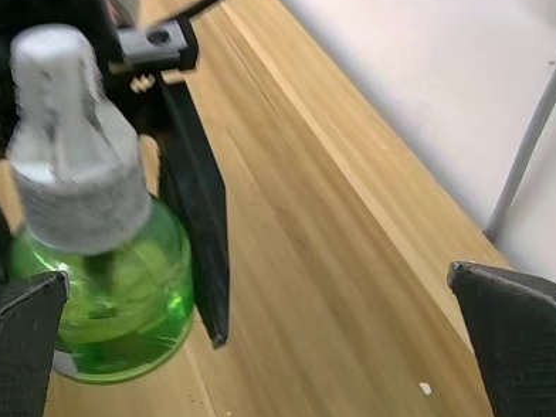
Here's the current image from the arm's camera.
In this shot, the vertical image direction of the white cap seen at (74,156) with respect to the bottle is up.
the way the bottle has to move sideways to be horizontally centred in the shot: right.
